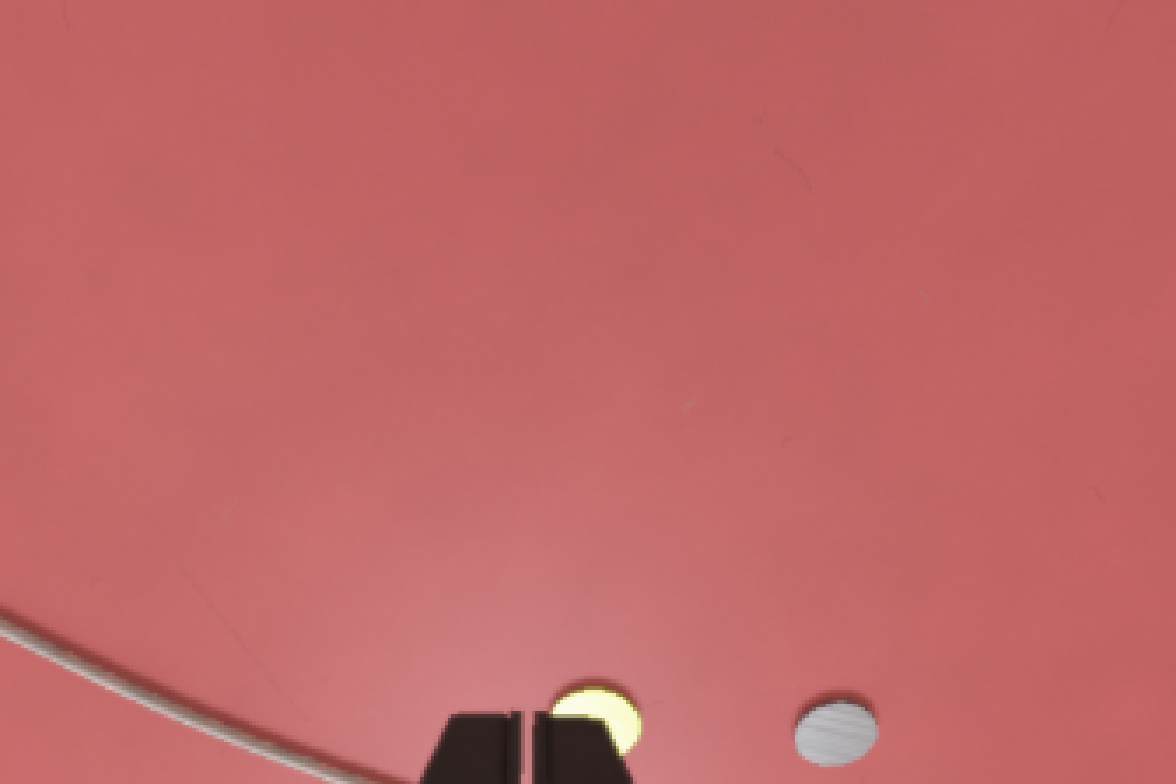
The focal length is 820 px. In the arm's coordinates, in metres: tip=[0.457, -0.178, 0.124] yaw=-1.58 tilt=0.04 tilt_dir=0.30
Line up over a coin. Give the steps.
Coin: at (603, 705)
Going straight down, the gripper lands at: (536, 458)
Gap right in the image ≈ 0.016 m
Gap up in the image ≈ -0.059 m
Image right, in the arm's axes = (cos(yaw), sin(yaw)) = (cos(-1.58), sin(-1.58)) = (-0.009, -1.000)
Image up, in the arm's axes = (-sin(yaw), cos(yaw)) = (1.000, -0.009)
Move = gap right × image right + gap up × image up = 0.016 × (-0.009, -1.000) + (-0.059) × (1.000, -0.009) = (-0.059, -0.015) m
Target = tip + move = (0.457, -0.178) + (-0.059, -0.015) = (0.398, -0.193) m
Length of the move = √((-0.059)² + (-0.015)²) = 0.061 m
Lined up before moving (within 0.02 m)? 0.061 ≥ 0.02, so no
